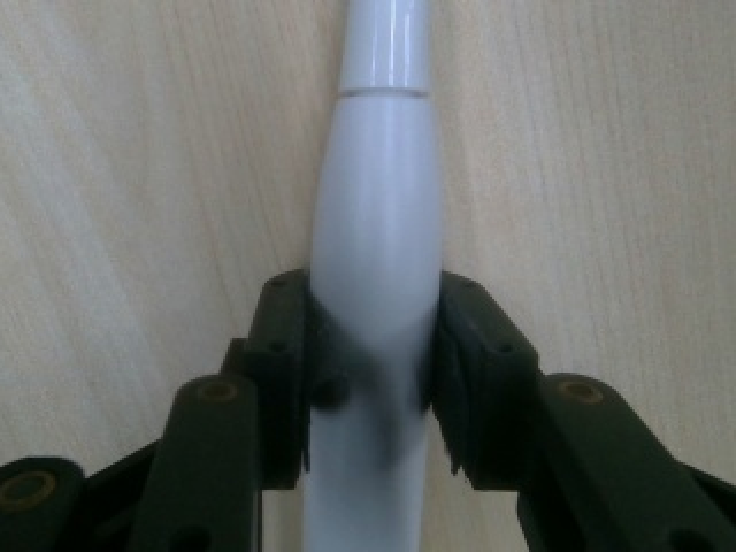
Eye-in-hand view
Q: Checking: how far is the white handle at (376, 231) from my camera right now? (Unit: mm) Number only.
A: 79
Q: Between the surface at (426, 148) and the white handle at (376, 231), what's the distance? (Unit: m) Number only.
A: 0.015
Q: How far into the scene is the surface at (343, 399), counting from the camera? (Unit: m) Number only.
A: 0.086
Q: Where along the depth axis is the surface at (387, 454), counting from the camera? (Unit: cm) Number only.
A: 8.8
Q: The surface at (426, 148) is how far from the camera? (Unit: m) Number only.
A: 0.080
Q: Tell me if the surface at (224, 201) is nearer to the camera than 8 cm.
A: No.
